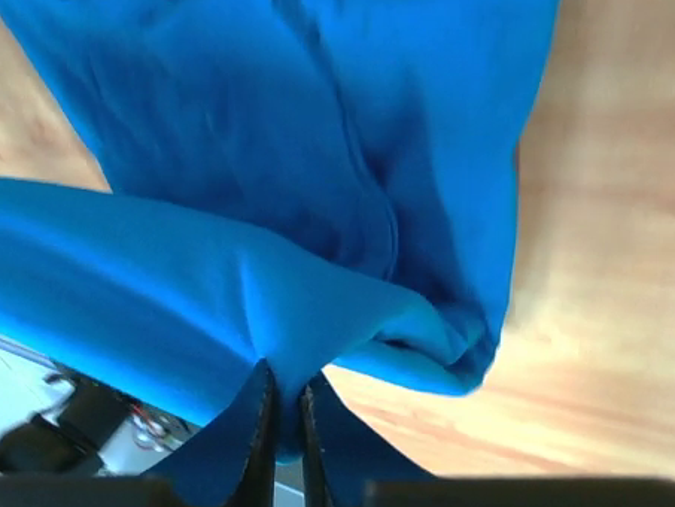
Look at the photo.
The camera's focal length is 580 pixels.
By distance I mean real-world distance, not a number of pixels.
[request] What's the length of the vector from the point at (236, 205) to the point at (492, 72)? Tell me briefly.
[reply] Looks like 14.6 cm.
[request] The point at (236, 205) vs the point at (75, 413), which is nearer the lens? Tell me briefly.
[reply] It looks like the point at (236, 205) is nearer.
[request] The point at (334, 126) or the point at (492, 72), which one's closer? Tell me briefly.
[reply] The point at (492, 72).
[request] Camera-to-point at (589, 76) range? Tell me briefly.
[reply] Depth: 17.9 cm.
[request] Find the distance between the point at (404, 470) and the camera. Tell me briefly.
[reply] Looks like 7.6 cm.
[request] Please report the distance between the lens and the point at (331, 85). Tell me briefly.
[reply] That's 21.2 cm.
